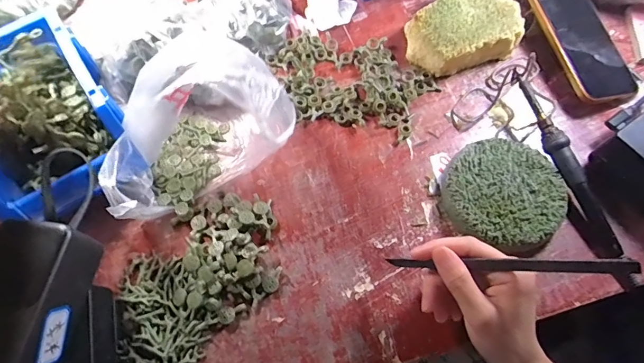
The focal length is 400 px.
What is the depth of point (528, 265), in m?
0.28
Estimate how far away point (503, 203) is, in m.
0.35
